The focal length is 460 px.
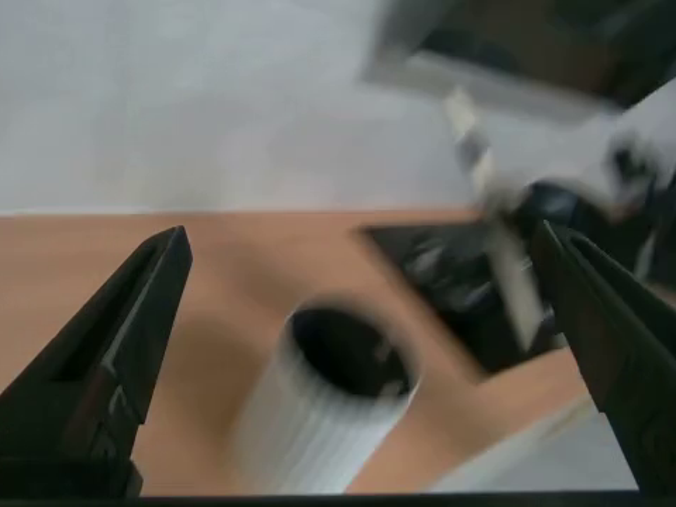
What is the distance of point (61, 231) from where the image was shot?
654 mm

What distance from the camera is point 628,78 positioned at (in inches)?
41.08

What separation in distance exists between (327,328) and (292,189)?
0.552m

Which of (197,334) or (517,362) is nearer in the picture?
(197,334)

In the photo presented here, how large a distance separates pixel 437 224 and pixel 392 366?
2.504ft

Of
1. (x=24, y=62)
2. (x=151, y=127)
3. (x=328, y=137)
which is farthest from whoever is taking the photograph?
(x=328, y=137)

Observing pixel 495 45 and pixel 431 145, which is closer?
pixel 495 45

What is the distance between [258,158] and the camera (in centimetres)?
85.0

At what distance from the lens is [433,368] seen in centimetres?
74.0

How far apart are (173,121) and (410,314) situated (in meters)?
0.516

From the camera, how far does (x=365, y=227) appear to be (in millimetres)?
1014

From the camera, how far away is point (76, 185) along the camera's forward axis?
27.53 inches

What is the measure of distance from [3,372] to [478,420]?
2.055ft

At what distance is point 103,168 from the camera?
70.2cm

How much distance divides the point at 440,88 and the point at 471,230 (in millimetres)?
394

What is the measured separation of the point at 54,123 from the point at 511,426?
813mm

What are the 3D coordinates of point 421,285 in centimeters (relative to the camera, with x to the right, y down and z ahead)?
(16.6, 6.3, 91.3)

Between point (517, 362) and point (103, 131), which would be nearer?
point (103, 131)

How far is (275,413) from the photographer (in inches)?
16.75

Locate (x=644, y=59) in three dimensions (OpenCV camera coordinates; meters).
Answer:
(0.668, -0.423, 0.997)

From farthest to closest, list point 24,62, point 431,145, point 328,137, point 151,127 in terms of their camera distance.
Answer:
point 431,145
point 328,137
point 151,127
point 24,62

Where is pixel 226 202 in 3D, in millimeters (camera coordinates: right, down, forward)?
(-218, -100, 877)

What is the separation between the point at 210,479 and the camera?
469 millimetres
